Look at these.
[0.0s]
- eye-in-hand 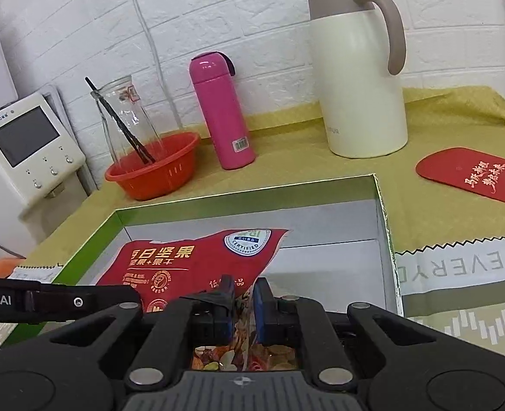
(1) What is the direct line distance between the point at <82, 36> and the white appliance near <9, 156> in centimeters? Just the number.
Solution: 30.9
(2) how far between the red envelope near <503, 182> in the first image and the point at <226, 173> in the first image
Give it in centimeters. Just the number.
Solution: 42.6
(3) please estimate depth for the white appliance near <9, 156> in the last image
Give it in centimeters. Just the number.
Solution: 53.3
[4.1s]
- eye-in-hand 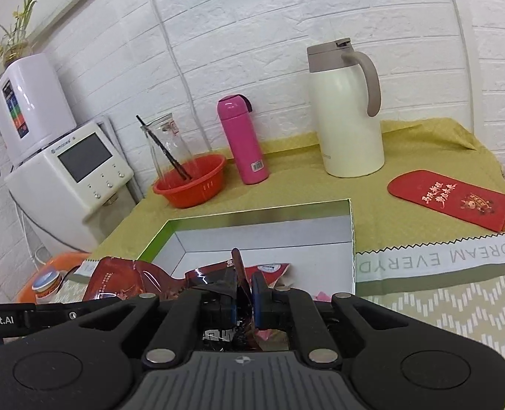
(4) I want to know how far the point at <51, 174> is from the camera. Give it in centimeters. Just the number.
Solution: 59.9
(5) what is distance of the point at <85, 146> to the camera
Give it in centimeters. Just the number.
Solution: 68.4
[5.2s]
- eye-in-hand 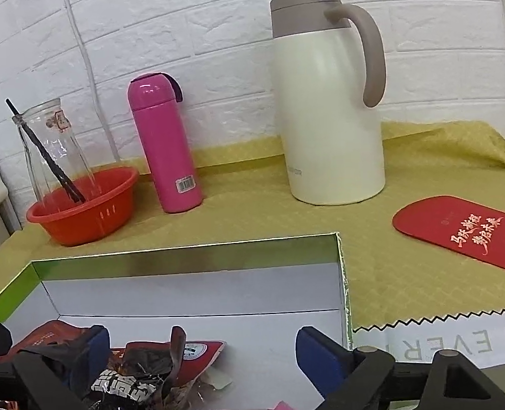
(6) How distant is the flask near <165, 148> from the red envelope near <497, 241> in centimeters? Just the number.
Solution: 42.8
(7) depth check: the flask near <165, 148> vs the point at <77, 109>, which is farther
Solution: point at <77, 109>
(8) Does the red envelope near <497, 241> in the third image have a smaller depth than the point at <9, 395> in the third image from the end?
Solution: No.
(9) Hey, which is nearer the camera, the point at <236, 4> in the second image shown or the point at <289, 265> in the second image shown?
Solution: point at <289, 265> in the second image shown
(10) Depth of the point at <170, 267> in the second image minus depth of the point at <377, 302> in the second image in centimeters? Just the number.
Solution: 15.4
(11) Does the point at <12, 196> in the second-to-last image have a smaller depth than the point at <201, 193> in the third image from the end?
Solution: No.
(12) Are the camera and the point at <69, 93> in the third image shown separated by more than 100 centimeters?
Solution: No.
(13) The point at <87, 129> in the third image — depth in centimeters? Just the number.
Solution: 60.4
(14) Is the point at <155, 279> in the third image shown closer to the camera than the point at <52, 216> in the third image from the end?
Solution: Yes.
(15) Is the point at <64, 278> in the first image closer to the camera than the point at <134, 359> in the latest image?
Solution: No.
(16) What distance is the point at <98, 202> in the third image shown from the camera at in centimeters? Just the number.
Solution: 46.4
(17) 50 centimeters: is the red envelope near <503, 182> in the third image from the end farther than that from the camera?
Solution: No.
